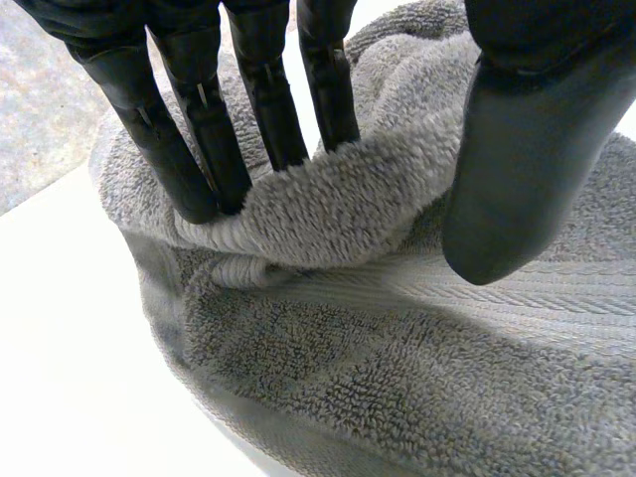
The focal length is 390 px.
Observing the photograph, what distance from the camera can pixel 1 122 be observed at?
0.570 metres

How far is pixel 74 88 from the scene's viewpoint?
613mm

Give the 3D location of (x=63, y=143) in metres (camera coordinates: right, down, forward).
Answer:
(-0.412, -0.158, 0.623)

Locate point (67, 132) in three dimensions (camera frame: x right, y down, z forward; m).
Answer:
(-0.405, -0.176, 0.622)

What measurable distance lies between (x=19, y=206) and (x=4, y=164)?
0.065 meters

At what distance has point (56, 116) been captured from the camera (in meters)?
0.607

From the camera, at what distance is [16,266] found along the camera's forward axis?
486 mm

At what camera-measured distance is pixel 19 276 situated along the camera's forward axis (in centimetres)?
47.2

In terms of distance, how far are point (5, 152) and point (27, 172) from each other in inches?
1.48

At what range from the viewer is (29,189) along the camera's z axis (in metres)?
0.610

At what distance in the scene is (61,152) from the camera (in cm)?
62.4

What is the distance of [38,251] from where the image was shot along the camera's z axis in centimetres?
49.6

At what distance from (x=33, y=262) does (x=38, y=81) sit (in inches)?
11.56

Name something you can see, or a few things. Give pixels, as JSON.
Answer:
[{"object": "towel", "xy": [338, 198]}]
